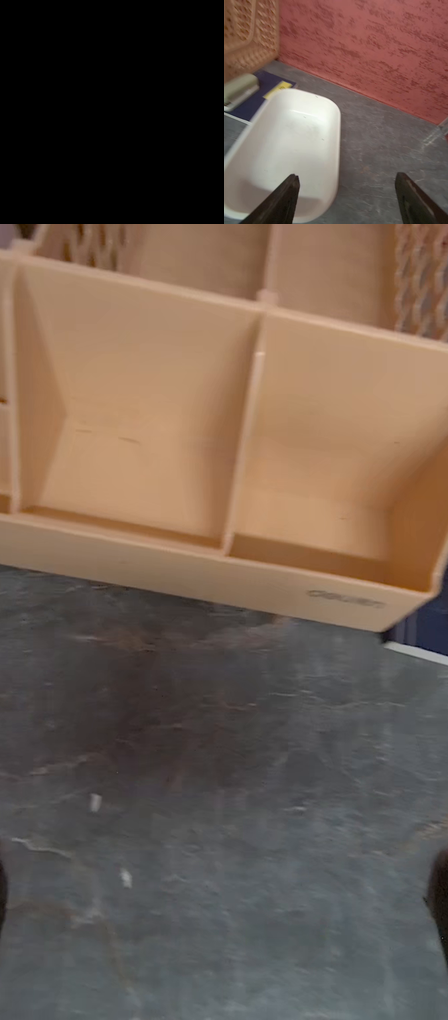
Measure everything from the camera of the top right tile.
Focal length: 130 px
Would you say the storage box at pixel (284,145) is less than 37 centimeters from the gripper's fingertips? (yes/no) Yes
